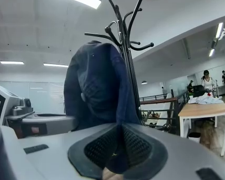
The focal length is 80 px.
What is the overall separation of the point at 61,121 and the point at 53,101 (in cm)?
533.0

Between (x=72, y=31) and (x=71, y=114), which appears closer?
(x=71, y=114)

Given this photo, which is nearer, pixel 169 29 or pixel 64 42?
pixel 169 29

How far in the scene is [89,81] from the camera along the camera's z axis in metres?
0.126

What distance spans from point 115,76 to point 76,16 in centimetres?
297.9

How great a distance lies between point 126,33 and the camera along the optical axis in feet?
1.087

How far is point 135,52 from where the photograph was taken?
76.88 inches

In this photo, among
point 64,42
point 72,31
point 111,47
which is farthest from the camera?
point 64,42

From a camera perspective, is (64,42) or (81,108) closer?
(81,108)

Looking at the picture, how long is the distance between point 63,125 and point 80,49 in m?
0.136

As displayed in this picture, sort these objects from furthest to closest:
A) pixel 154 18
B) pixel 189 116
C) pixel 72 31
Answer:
1. pixel 72 31
2. pixel 154 18
3. pixel 189 116

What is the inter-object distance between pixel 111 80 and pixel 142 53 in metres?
2.008

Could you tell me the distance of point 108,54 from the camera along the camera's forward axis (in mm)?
122

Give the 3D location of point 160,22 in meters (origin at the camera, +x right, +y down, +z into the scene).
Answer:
(1.078, -1.548, 1.262)

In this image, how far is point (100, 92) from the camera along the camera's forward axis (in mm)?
124

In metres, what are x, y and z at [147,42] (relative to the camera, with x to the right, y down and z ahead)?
(0.833, -1.150, 1.615)

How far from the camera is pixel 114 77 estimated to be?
12.2cm

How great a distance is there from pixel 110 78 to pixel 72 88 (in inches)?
3.35

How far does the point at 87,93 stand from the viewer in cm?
13.1

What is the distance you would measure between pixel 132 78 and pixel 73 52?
4.392 meters

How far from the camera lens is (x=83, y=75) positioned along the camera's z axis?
133 mm

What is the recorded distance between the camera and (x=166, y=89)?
18.478 ft

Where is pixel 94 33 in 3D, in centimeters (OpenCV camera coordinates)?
(-9.9, -28.9, 35.6)
